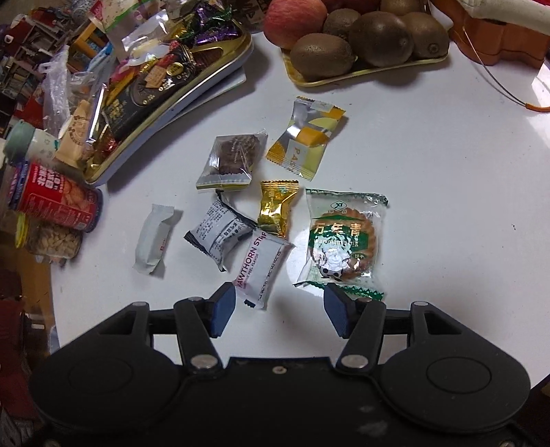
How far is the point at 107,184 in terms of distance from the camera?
34.2cm

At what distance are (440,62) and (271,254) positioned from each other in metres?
0.280

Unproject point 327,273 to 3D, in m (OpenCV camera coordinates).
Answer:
(0.033, 0.035, 0.181)

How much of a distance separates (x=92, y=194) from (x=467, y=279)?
479 mm

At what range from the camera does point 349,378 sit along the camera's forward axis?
0.050 meters

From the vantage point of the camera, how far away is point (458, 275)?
0.164 metres

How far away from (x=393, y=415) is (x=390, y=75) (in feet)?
0.931

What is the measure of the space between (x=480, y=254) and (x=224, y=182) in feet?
0.745

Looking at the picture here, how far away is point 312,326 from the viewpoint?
0.641ft

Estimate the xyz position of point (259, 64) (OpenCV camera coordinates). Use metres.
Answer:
(-0.028, -0.207, 0.284)

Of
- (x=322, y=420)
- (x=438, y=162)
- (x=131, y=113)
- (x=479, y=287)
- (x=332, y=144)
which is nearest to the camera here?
(x=322, y=420)

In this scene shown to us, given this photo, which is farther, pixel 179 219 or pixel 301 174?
pixel 179 219

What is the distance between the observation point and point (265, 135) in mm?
250

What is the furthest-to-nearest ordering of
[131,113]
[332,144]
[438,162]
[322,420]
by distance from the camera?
[131,113] > [332,144] > [438,162] > [322,420]

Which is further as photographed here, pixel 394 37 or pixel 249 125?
pixel 249 125

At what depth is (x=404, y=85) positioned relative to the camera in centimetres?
21.2

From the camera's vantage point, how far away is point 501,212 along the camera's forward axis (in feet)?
0.520

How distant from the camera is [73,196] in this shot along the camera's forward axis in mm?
280

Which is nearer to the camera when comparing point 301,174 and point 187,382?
point 187,382

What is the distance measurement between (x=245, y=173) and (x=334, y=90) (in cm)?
13.3

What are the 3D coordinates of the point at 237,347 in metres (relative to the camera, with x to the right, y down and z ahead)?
(-0.039, 0.111, 0.212)

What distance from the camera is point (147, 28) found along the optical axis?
25.1 cm

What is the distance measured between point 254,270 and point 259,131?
0.471 feet
